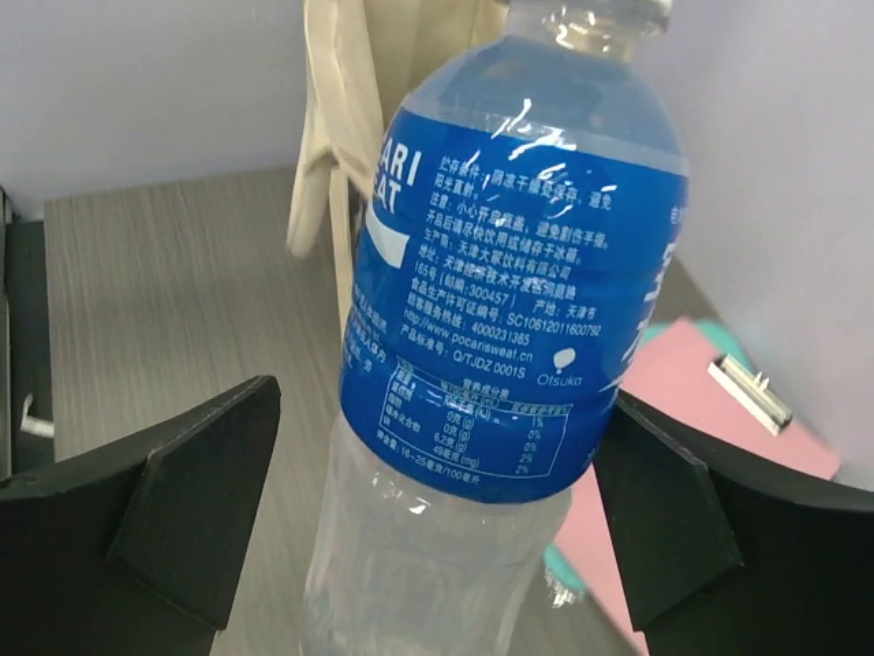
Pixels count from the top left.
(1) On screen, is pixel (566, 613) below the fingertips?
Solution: Yes.
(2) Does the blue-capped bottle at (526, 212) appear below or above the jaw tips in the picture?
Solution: In the picture, the blue-capped bottle at (526, 212) is above the jaw tips.
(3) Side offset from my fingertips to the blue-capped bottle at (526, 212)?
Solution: From here, 17 millimetres to the right.
